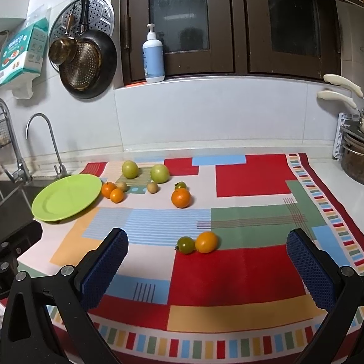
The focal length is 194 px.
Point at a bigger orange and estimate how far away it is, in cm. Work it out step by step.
Position in the image: (180, 197)
Edges: (170, 199), (191, 196)
Size in pixels = sqrt((191 - 170)^2 + (199 - 196)^2) = 21 px
Actual size ≈ 4.2 cm
Depth = focal length * actual size / size in pixels = 194 * 4.2 / 21 = 38.8 cm
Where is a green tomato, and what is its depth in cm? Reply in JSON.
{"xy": [185, 244], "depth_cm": 27.9}
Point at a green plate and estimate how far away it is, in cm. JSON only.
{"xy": [57, 206], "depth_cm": 38.1}
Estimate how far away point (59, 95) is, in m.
0.50
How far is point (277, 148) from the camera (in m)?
0.57
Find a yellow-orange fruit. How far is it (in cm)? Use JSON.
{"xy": [206, 241], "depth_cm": 27.8}
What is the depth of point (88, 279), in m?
0.06
